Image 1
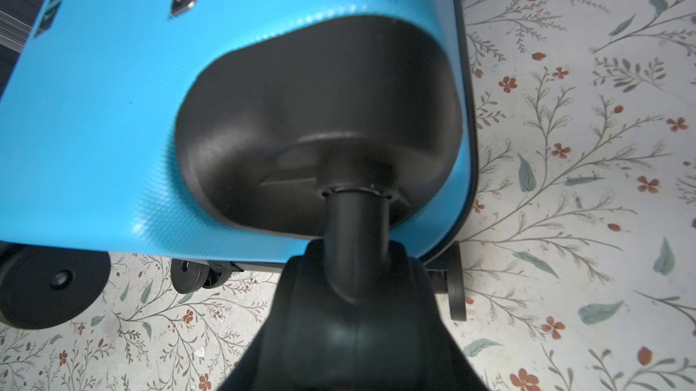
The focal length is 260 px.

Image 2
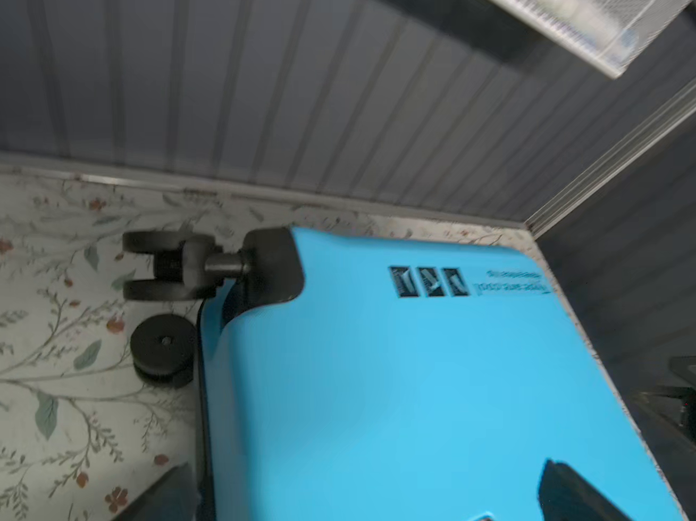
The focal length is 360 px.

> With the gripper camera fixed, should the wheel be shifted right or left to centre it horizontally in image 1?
right
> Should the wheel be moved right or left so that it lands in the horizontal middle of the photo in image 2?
right
